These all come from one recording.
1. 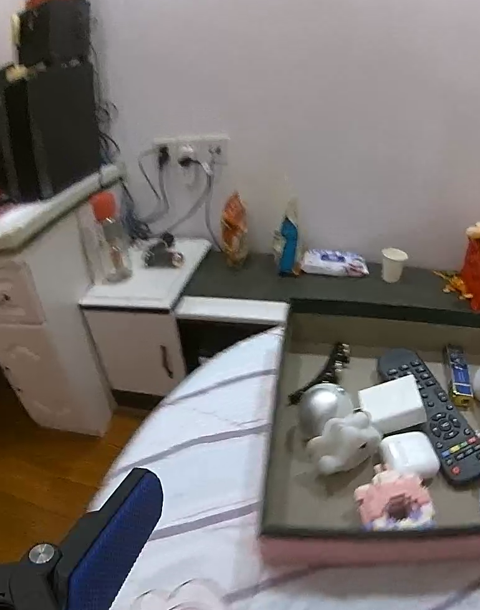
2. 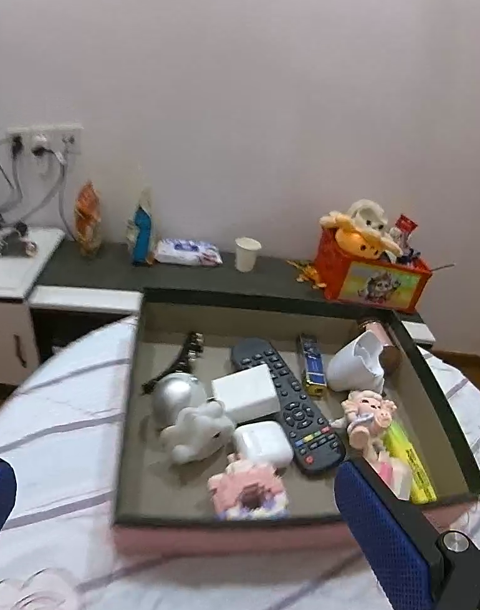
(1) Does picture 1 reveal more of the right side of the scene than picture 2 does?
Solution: No.
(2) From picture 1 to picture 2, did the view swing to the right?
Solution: Yes.
